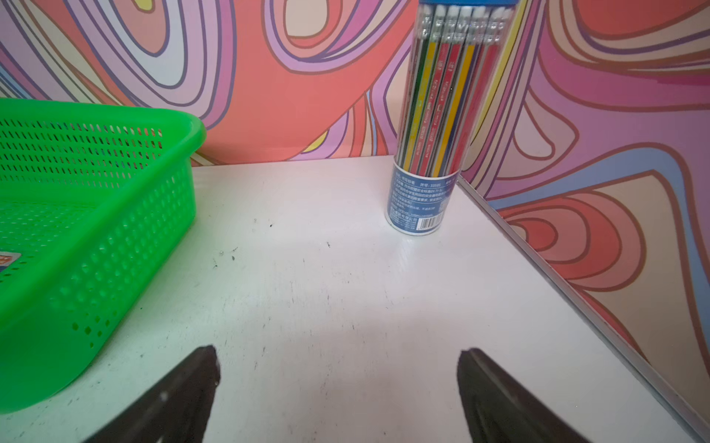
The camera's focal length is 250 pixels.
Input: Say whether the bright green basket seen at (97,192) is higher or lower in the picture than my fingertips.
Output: Higher.
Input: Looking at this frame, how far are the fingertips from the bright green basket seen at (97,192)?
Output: 37.3 centimetres.
